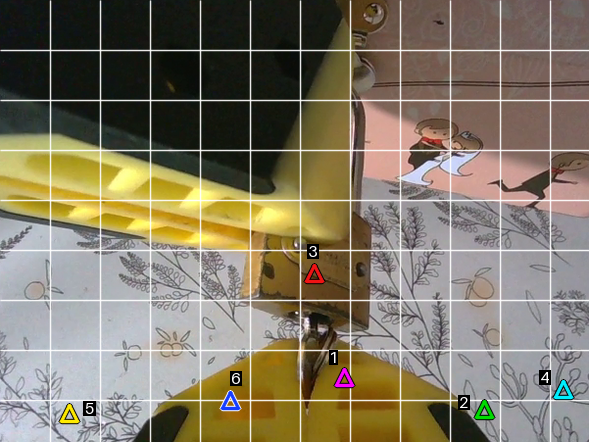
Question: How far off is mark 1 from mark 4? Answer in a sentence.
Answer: The vector from mark 4 to mark 1 has a length of 12.7 centimeters.

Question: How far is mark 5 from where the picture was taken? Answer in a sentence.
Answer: From where the picture was taken, mark 5 is about 14.5 centimeters away.

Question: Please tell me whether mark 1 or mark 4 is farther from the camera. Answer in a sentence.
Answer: In terms of distance to the camera, between mark 1 and mark 4 the larger belongs to mark 4.

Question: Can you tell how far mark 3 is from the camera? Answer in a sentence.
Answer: Mark 3 sits 7.9 centimeters from the camera.

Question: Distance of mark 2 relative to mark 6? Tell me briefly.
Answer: Straight-line distance, mark 6 to mark 2: 11.9 centimeters.

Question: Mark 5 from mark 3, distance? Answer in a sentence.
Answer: The distance from mark 5 to mark 3 is 12.6 centimeters.

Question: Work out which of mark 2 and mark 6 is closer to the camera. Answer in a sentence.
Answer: Out of mark 2 and mark 6, closest to the camera is mark 6.

